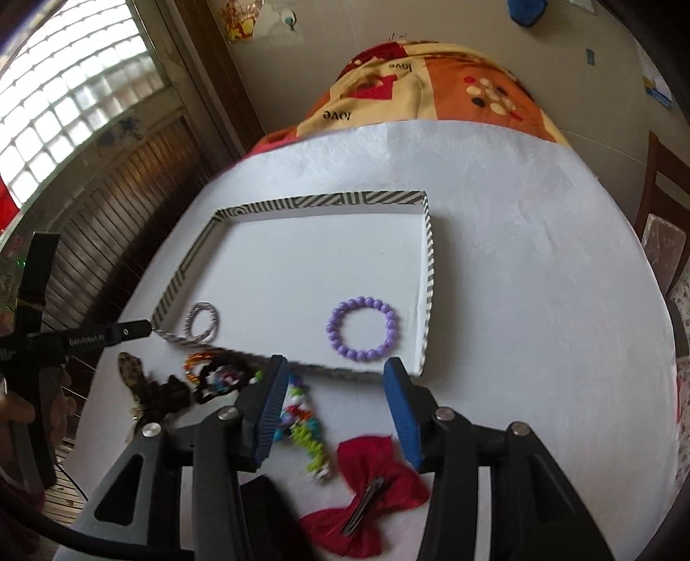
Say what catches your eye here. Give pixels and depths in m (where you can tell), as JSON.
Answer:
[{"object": "orange patterned cloth", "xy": [431, 86], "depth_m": 0.379}, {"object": "braided grey-purple bracelet", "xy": [202, 323]}, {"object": "wooden chair", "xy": [664, 225]}, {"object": "red bow clip", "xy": [366, 492], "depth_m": 0.149}, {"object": "colourful bead string", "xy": [308, 432]}, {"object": "purple bead bracelet", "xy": [363, 329]}]

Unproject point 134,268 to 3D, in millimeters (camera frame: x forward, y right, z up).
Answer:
(481, -458, 60)

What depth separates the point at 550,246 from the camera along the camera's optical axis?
0.24 meters

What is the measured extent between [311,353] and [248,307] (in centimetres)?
10.3

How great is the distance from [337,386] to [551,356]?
0.21 m

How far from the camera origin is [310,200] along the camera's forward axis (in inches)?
13.60

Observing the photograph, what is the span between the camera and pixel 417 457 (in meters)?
0.07

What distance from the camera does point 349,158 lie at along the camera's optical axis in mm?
375

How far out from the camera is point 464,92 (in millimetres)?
345

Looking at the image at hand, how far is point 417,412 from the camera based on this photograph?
3.05 inches

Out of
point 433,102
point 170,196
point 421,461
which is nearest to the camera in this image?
point 421,461

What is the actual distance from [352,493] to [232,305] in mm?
244

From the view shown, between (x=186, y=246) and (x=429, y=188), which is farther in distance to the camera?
(x=186, y=246)

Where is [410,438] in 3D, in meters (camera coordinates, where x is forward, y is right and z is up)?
(0.073, 0.024, -0.046)

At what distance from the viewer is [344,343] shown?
0.24 metres

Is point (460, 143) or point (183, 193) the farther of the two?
point (183, 193)

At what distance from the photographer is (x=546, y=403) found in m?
0.16

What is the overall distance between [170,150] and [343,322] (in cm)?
62.7
